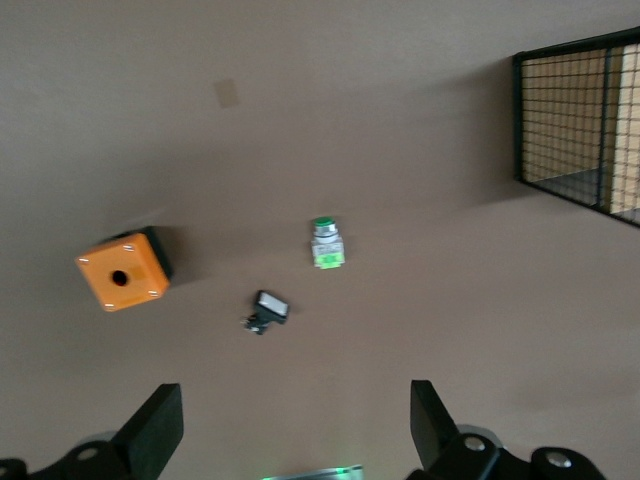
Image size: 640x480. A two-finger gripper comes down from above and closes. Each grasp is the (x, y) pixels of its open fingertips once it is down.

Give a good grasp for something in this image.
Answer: [[304, 243], [347, 237]]

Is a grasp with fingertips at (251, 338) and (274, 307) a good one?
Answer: No

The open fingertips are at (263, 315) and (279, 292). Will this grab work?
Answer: Yes

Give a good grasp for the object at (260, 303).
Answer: [[260, 320], [282, 287]]

